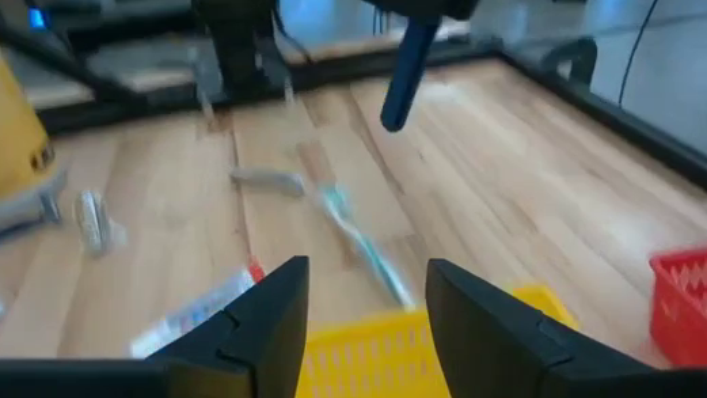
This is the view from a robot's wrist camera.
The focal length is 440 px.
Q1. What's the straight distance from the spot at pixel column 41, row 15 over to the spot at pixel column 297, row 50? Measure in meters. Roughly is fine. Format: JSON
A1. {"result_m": 0.49}

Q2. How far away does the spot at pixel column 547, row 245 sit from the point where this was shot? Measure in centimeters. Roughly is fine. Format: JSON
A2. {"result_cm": 35}

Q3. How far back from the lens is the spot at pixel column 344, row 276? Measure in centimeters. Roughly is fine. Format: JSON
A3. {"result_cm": 33}

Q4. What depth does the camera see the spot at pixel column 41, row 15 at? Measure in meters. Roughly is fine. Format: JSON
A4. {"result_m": 0.75}

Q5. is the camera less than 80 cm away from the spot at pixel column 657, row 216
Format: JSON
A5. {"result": true}

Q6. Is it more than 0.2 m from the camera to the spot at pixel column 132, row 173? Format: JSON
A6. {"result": true}

